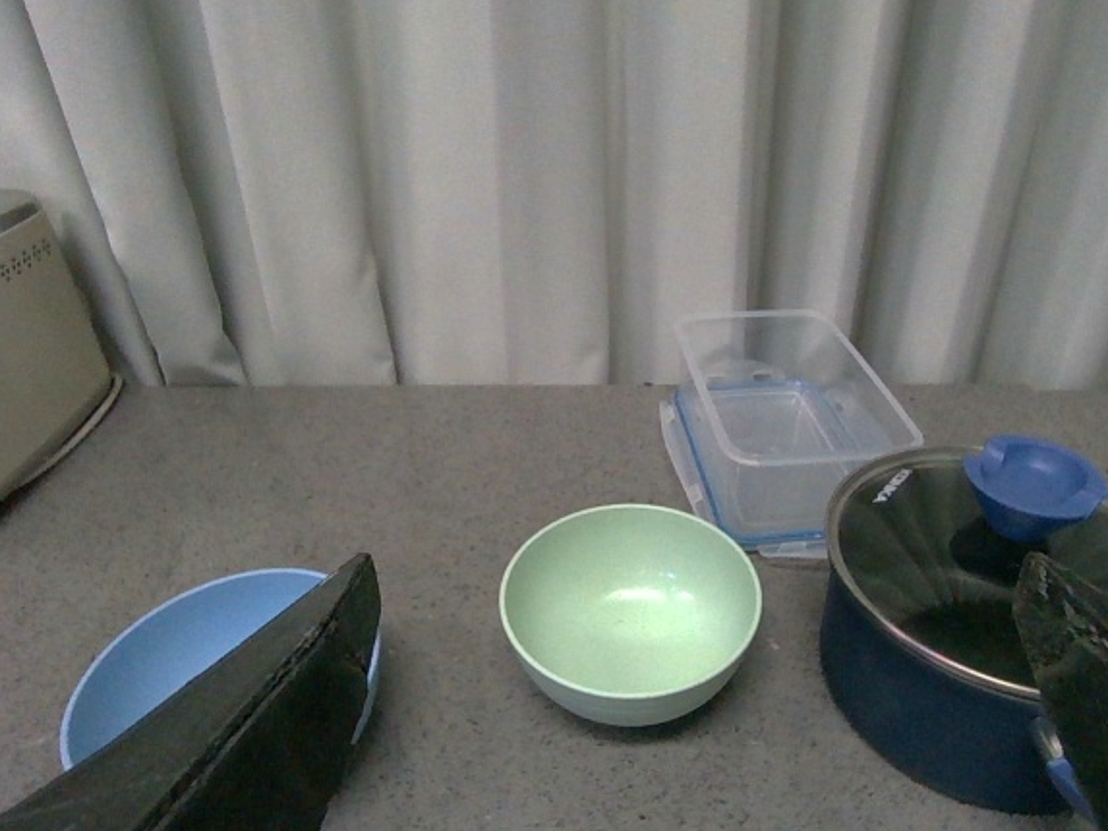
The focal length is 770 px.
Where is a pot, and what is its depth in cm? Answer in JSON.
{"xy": [925, 669], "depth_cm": 32.2}
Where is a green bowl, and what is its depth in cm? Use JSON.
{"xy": [629, 603], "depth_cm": 44.7}
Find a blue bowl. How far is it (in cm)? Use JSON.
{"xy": [186, 632], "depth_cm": 39.1}
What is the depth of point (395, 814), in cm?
35.0
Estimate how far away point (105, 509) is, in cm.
54.8
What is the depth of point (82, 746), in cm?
32.1
